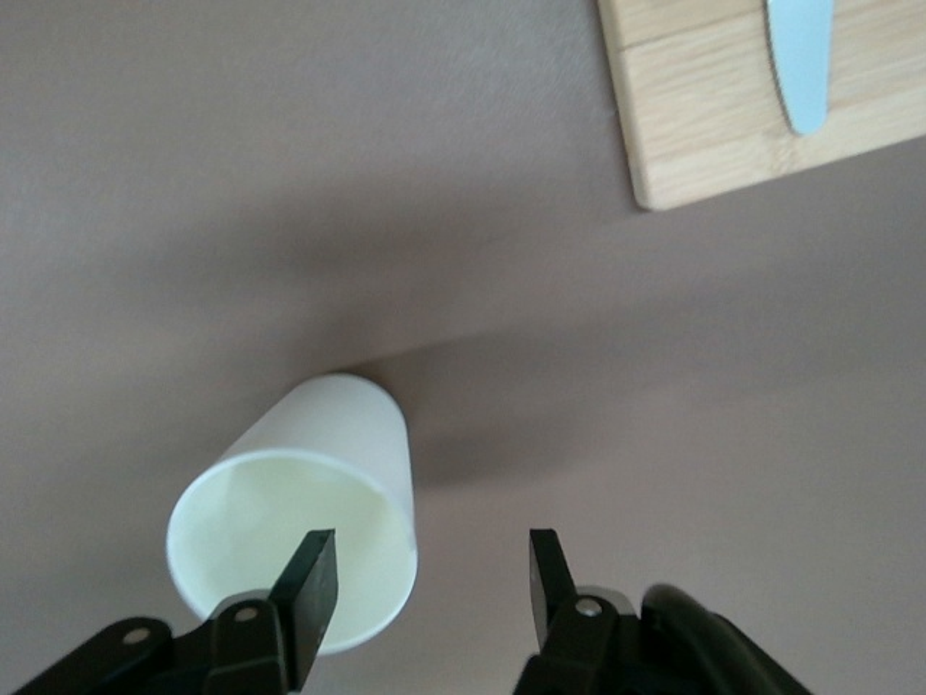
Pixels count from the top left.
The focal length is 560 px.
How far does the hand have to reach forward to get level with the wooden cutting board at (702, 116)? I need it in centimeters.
About 4.1 cm.
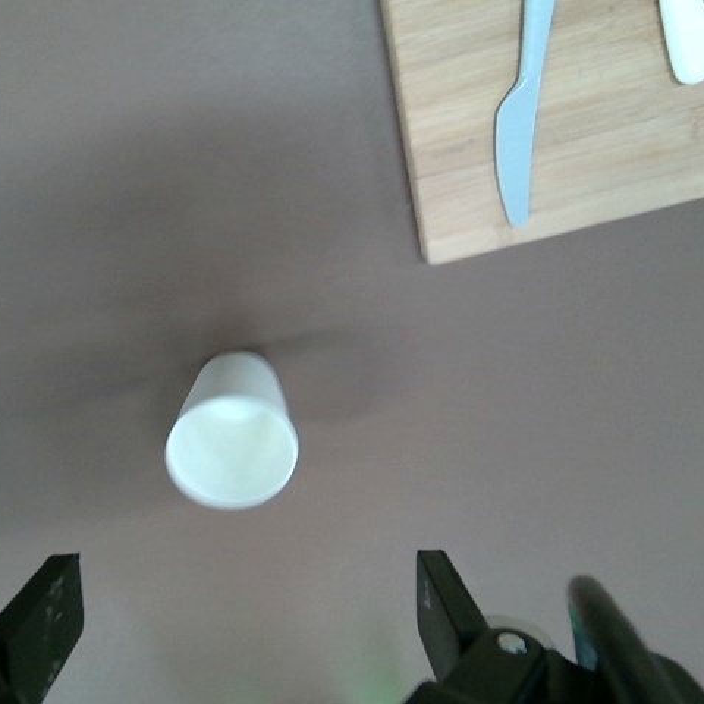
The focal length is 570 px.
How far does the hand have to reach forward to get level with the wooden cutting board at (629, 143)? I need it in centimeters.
About 18.4 cm.
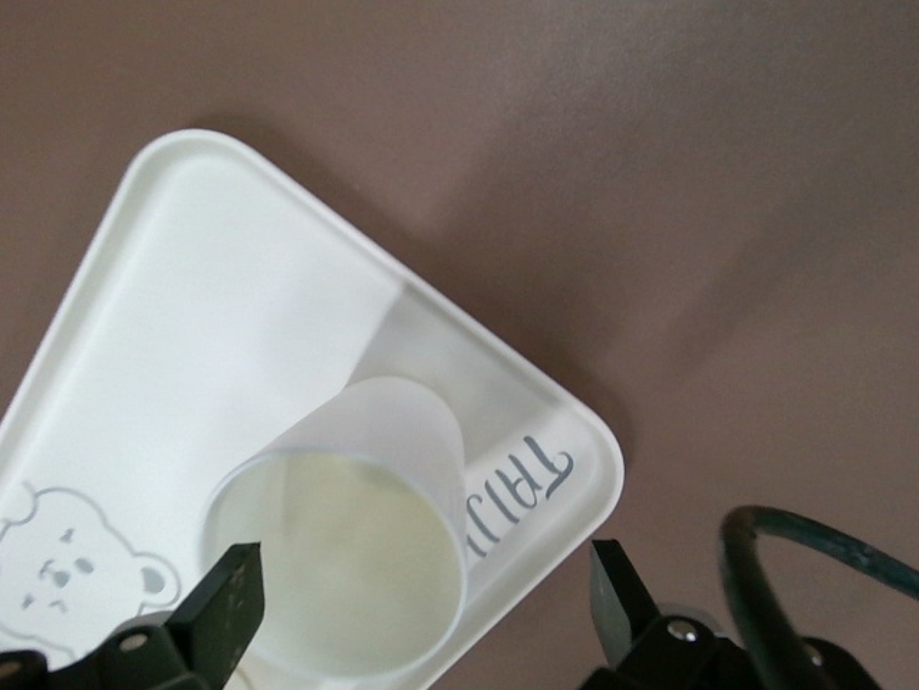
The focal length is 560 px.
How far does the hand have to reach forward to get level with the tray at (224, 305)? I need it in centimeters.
About 6.5 cm.
